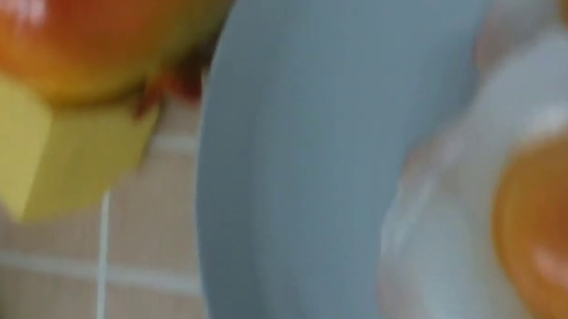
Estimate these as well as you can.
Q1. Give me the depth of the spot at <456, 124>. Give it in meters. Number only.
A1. 0.181

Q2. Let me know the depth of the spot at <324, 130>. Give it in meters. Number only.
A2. 0.216

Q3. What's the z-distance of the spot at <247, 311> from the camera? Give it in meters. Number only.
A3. 0.218

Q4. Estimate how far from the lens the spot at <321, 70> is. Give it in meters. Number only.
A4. 0.215

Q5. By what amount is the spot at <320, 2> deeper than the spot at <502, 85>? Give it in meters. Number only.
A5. 0.039

